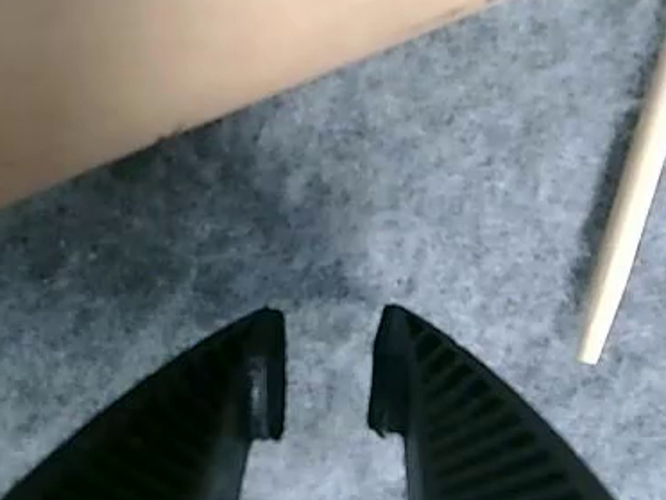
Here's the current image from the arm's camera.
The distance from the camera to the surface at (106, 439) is 3.7 in.
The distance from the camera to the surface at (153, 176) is 5.2 in.
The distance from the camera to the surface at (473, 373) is 4.3 in.
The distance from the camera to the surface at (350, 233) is 5.3 in.
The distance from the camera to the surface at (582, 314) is 5.5 in.
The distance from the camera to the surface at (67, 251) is 5.2 in.
